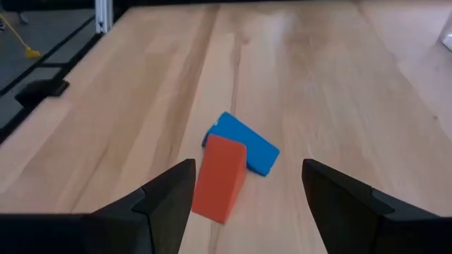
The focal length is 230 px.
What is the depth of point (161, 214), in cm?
6.7
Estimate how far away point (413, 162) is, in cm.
18.1
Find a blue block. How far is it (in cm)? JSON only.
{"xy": [229, 129], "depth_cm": 18.8}
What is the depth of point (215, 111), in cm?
23.6
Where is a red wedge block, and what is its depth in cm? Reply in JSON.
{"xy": [223, 166], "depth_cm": 15.9}
